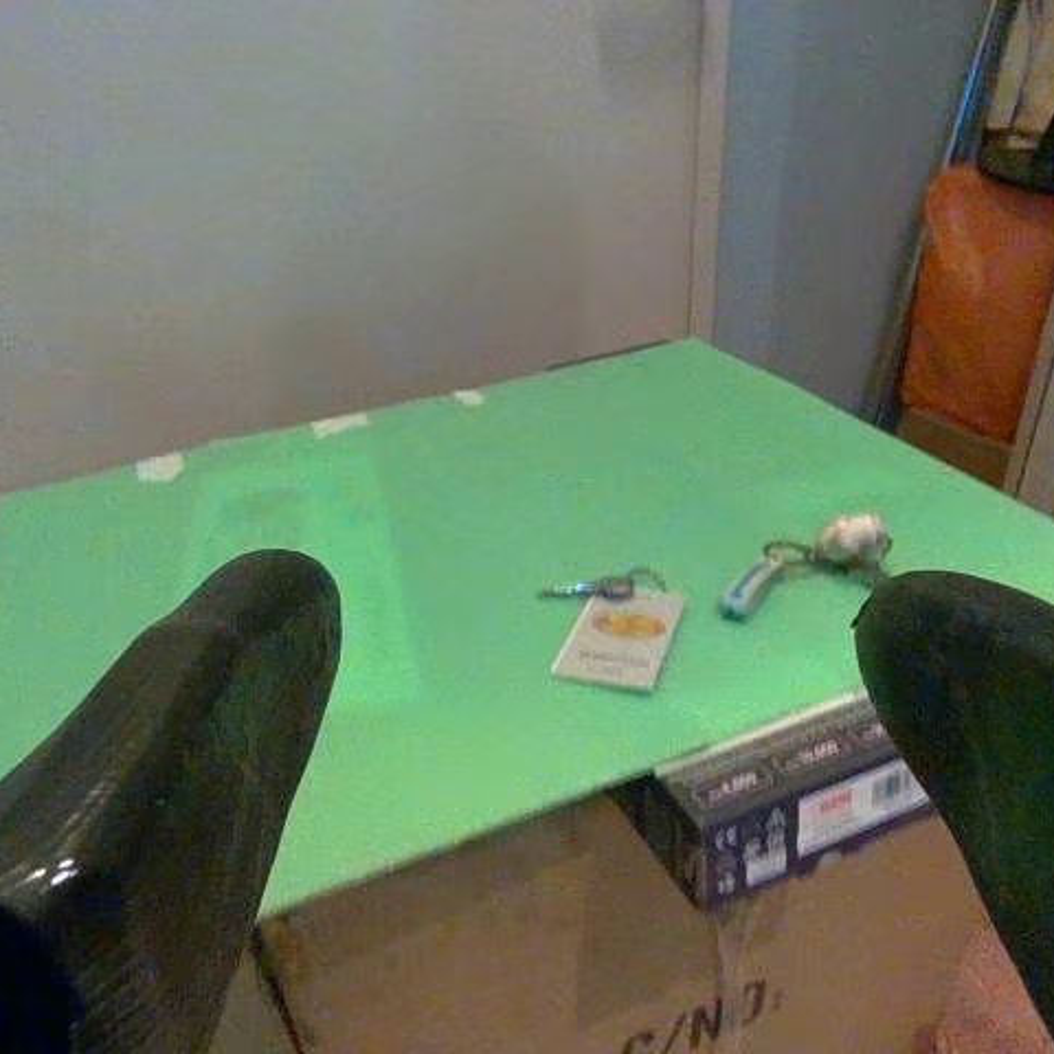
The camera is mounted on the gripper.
**To get to the dark labelled box seen at column 745, row 813, does the white card tag need to travel up or down in the frame?**
Down.

**Does the white card tag measure less than 30 millimetres in width?**
No.

**Without touching the camera, which way should the dark labelled box seen at column 745, row 813 be moved sideways so that it's centred horizontally in the frame?**
Left.

